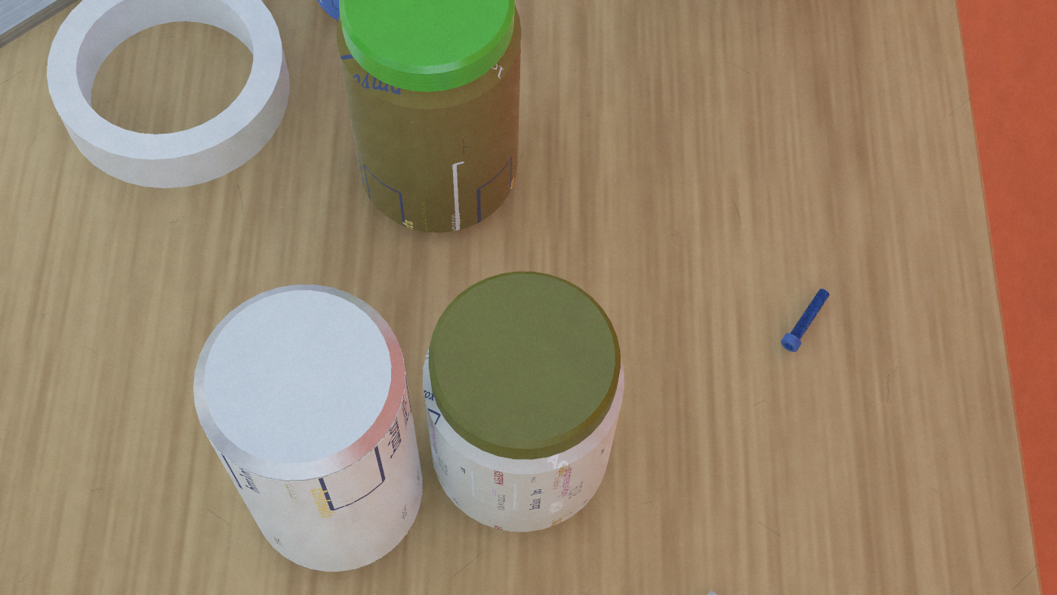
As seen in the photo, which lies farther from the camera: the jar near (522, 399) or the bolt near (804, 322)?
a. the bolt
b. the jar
a.
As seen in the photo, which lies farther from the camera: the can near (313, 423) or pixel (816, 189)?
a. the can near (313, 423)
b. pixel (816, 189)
b.
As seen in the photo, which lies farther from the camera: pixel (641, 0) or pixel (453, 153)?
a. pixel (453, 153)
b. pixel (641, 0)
b.
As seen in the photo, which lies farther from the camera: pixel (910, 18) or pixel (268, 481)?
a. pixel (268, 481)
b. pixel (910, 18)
b.
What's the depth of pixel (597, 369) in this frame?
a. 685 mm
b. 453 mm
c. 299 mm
b.
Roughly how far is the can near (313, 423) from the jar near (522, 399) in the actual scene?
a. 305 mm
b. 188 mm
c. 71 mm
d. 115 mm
c.
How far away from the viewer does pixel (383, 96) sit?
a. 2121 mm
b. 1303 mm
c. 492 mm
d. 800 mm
c.
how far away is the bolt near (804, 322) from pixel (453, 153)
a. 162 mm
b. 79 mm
a.
